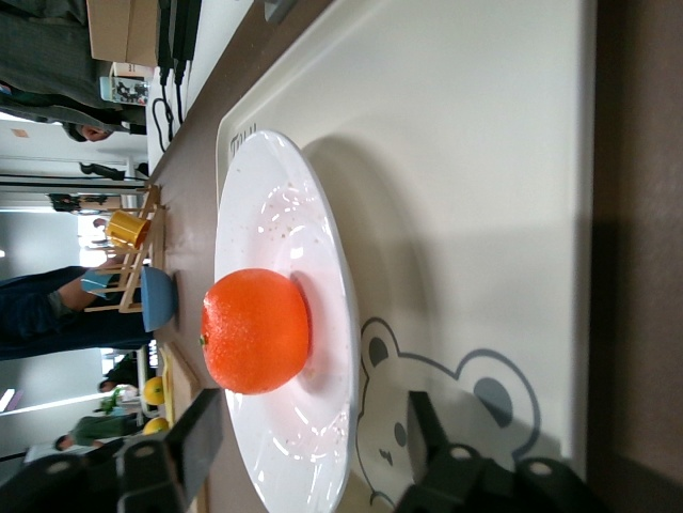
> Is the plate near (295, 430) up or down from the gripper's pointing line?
down
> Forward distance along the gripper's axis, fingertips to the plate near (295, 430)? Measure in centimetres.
roughly 9.2 cm
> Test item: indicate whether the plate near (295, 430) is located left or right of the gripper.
left
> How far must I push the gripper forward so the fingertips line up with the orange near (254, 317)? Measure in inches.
roughly 2.7 in
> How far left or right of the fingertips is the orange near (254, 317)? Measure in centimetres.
left by 3.8 cm
